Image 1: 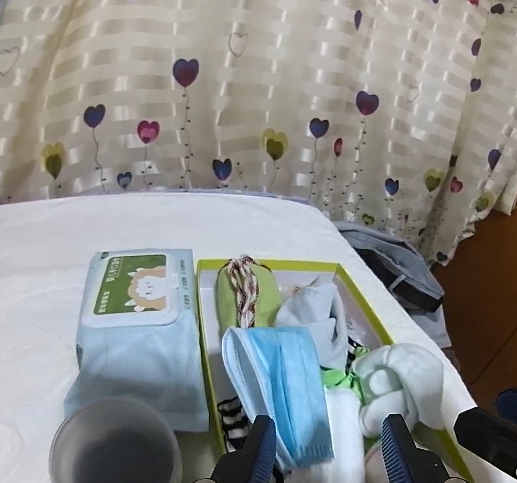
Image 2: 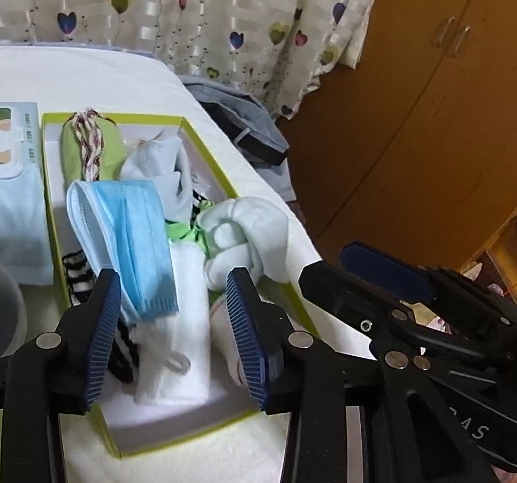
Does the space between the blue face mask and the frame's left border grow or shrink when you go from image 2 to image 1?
Grow.
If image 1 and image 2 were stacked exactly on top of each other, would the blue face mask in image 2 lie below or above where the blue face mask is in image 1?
Above.
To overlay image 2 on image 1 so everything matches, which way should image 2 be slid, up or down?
Down.
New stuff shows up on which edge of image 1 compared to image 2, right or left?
Left.
